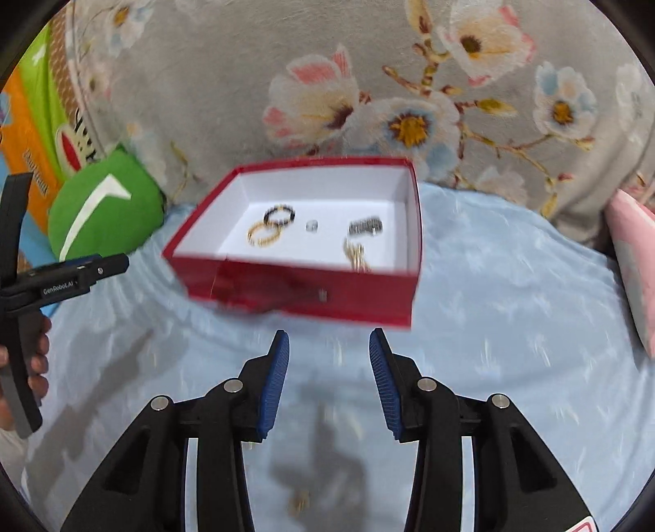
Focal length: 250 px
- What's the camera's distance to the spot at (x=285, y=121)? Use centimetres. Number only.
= 39.6
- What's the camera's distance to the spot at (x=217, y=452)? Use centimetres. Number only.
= 4.8
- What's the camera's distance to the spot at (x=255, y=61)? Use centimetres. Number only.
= 29.7
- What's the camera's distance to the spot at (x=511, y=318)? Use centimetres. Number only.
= 27.8
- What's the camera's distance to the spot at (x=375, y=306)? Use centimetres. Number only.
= 27.4
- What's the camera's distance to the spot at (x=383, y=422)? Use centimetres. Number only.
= 21.0
